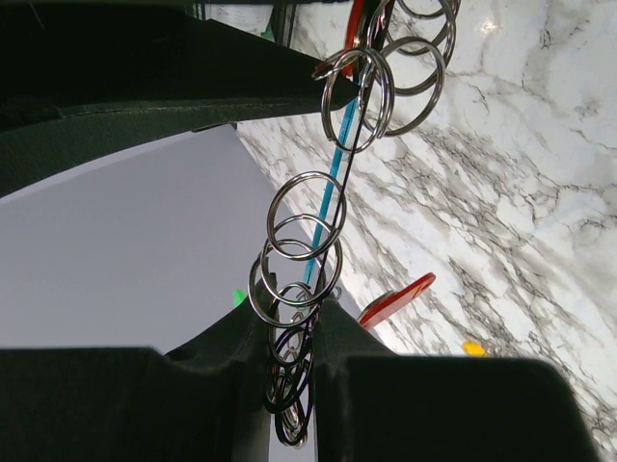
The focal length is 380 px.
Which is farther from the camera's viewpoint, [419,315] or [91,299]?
[91,299]

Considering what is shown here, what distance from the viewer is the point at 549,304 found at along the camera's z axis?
15.03 inches

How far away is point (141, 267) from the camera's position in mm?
751

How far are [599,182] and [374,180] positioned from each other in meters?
0.285

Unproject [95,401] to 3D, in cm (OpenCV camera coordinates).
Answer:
(-1.8, 1.4, 3.1)

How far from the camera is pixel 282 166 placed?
0.791m

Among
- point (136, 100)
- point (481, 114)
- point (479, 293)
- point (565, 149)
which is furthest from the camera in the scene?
point (479, 293)

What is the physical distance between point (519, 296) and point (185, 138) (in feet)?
2.621

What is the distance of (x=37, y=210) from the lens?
0.767 metres

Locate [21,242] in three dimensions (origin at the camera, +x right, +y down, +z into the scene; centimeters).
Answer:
(-56.8, 1.3, 73.3)

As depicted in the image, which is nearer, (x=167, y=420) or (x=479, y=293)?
(x=167, y=420)

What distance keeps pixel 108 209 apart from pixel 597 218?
2.715 feet

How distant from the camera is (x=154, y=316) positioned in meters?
0.712

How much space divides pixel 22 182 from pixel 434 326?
0.560 meters

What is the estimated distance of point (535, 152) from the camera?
1.070 ft

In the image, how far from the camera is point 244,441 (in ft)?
0.235

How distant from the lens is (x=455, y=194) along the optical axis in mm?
425
